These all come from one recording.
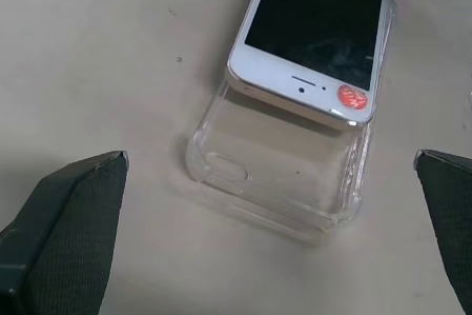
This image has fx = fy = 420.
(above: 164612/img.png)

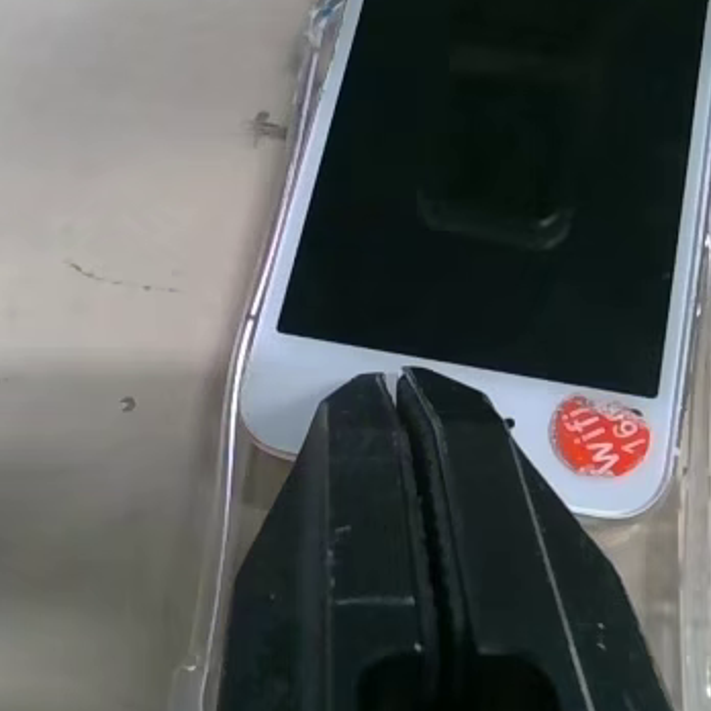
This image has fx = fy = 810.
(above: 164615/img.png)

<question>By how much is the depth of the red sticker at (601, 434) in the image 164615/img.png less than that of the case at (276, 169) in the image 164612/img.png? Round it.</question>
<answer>4 cm.</answer>
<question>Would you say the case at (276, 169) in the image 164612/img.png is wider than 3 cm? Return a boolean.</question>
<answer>True</answer>
